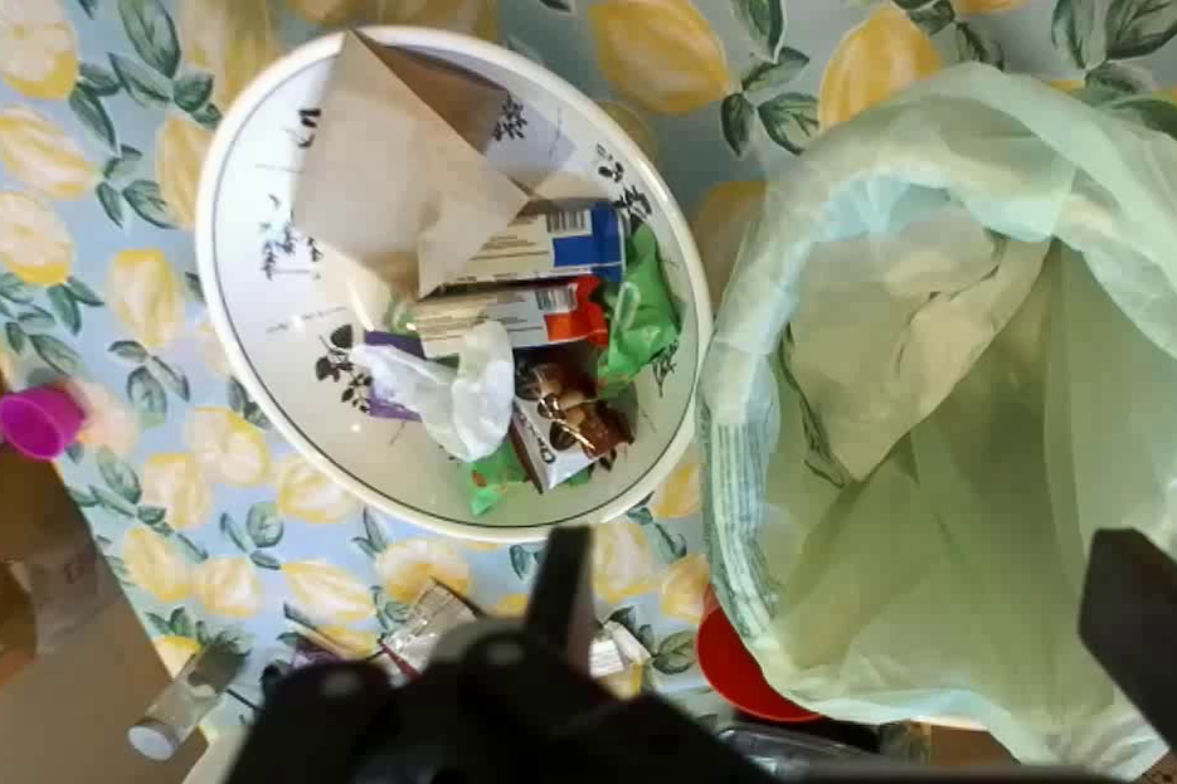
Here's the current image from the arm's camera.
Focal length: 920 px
the bin camera depth ... 41.1 cm
less depth (the brown wrapper at 568,422 vs the pink cup) ... the brown wrapper
estimated 3D distance, the white plate at 285,334 to the bin at 738,502 ... 37.7 cm
the green wrapper at 640,313 z distance from camera ... 55.1 cm
range the green wrapper at 640,313 to the pink cup at 38,422 ... 52.9 cm
